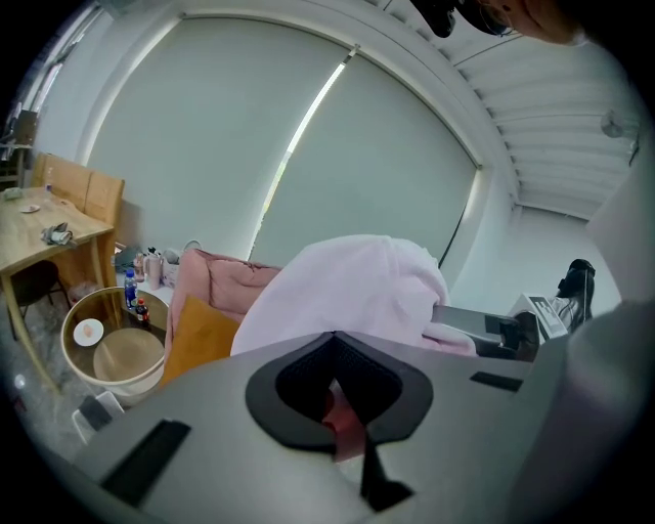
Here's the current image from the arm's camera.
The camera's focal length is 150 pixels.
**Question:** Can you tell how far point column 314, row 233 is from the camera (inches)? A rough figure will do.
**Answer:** 38 inches

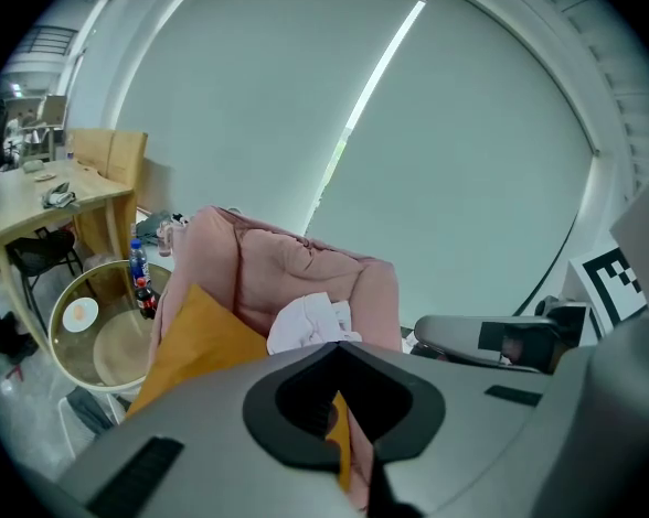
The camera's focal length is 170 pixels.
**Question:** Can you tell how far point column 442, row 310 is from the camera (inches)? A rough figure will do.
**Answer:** 32 inches

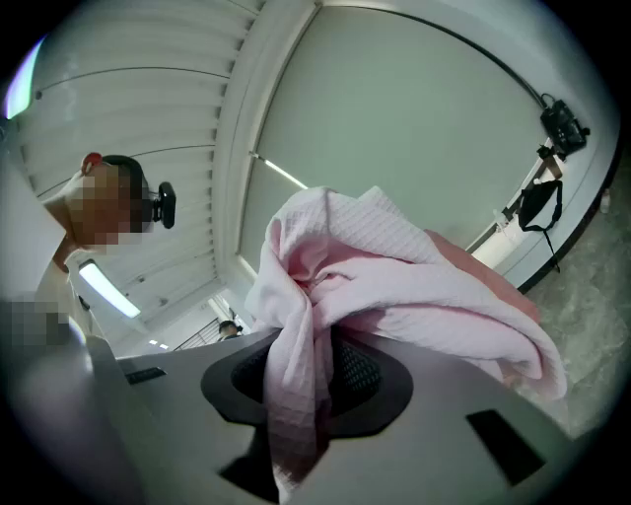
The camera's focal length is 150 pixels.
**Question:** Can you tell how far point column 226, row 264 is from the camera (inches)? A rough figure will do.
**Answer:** 96 inches

